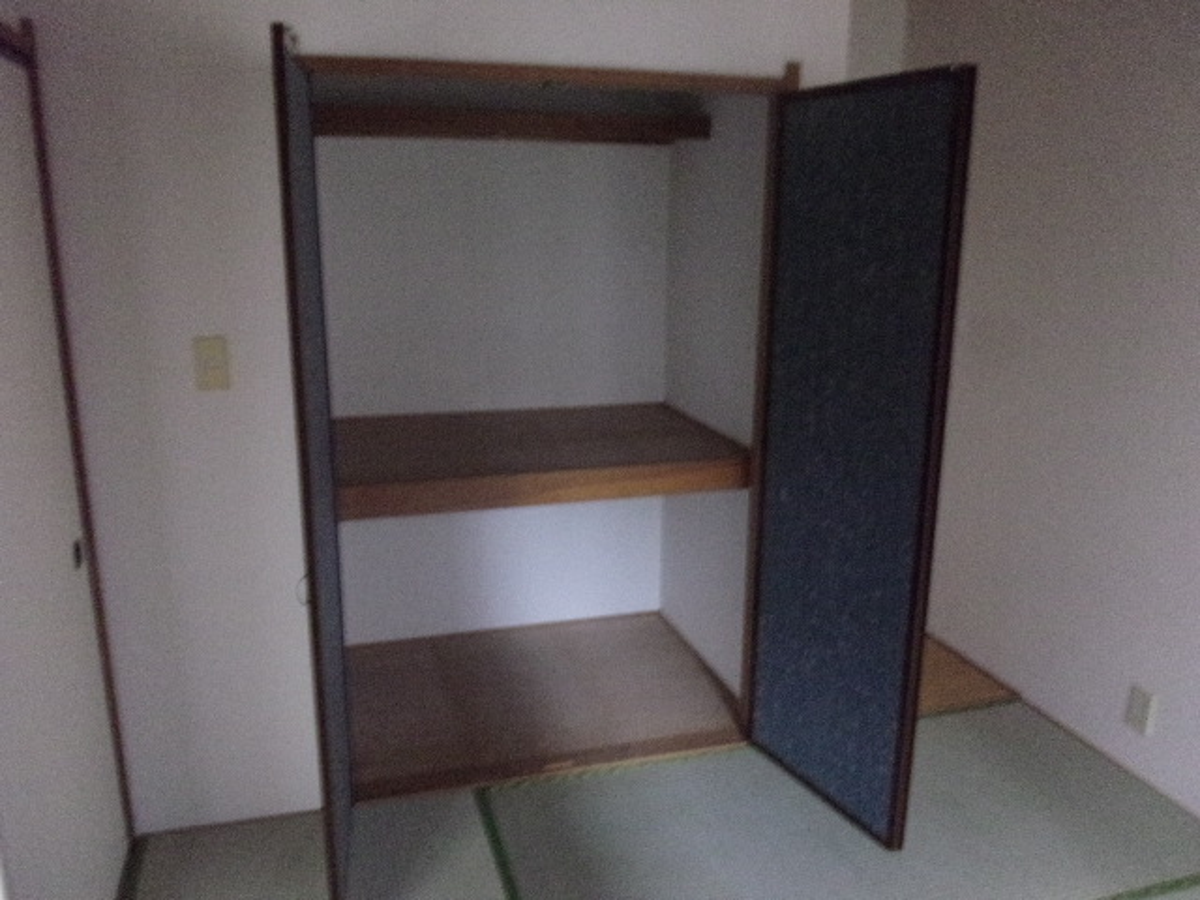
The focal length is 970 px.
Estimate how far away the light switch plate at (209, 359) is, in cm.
214.8
